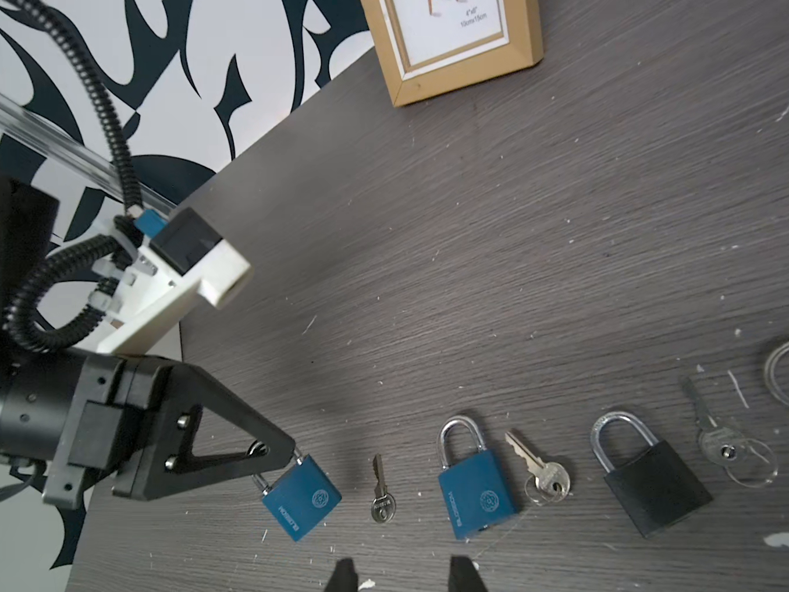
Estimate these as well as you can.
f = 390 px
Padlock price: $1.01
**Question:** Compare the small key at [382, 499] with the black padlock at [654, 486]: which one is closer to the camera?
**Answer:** The black padlock

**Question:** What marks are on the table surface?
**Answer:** The dark wood-grain surface has small pale scratches and specks.

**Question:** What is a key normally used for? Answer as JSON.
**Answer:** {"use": "opening locks"}

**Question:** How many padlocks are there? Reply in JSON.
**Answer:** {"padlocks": 3}

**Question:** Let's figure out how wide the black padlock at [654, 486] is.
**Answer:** 3 centimeters

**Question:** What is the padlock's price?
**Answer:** $1.01

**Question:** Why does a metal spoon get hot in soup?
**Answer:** Metal conducts heat well, so heat from the soup travels along the spoon.

